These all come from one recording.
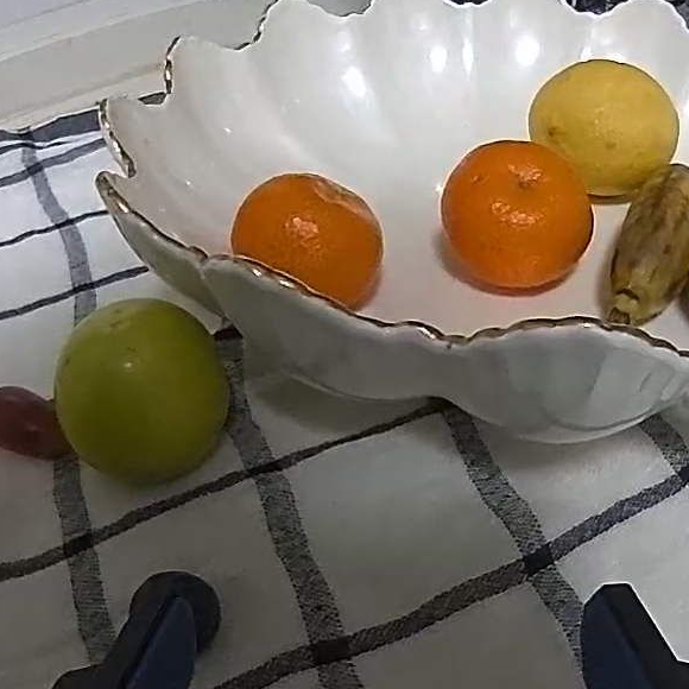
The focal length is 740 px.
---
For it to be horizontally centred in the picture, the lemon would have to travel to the left.
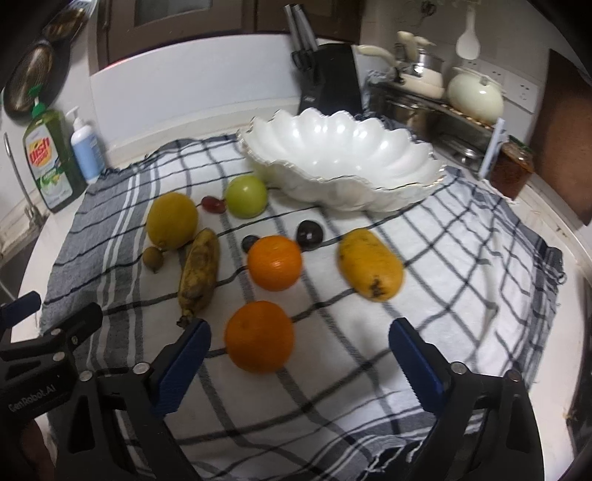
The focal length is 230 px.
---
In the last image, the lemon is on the left.
